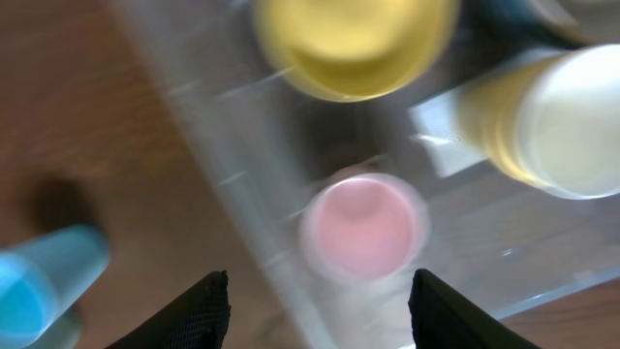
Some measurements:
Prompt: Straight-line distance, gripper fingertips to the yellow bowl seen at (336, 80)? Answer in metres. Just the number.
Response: 0.179

